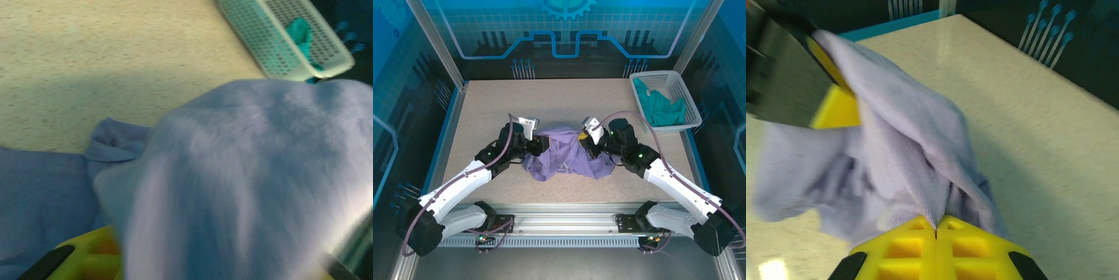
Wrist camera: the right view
Prompt: Could you check which is nearer to the camera, point (796, 22) or the wrinkly lavender fabric t-shirt at (903, 134)?
Response: the wrinkly lavender fabric t-shirt at (903, 134)

Prompt: Would you say point (781, 57) sits under 290 millimeters away from the camera?
Response: yes

Prompt: distance point (781, 57) and the wrinkly lavender fabric t-shirt at (903, 134)
Response: 90 millimeters

Prompt: Hey, which is nearer the camera, point (1032, 254) or point (853, 13)?
Response: point (1032, 254)

Prompt: What's the distance from my viewpoint to point (1094, 17)?
Response: 463 millimeters

Prompt: Say how far point (1014, 34) is from point (853, 13).
Response: 460 millimeters

Prompt: Check: point (950, 35) nearer than 400 millimeters to camera?
Response: no

Prompt: How far from the camera would you say point (1014, 34) is?
Response: 633 millimeters

